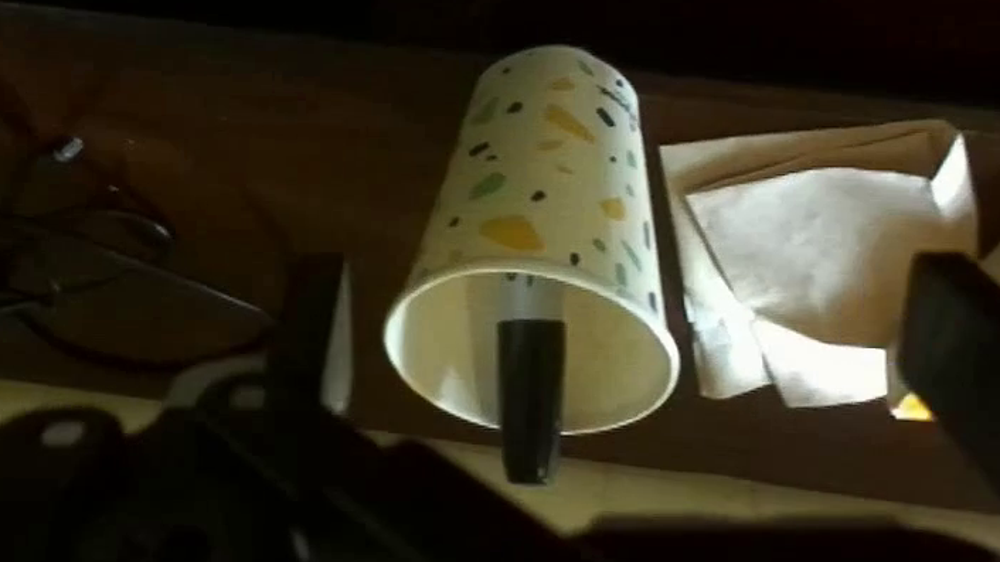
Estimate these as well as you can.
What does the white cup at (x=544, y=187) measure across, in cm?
7.7 cm
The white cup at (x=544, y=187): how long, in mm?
137 mm
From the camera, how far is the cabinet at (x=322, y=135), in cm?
42.0 cm
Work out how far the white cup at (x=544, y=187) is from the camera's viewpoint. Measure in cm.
30.5 cm
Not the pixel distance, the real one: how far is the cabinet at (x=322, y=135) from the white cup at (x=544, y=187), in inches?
5.5 in
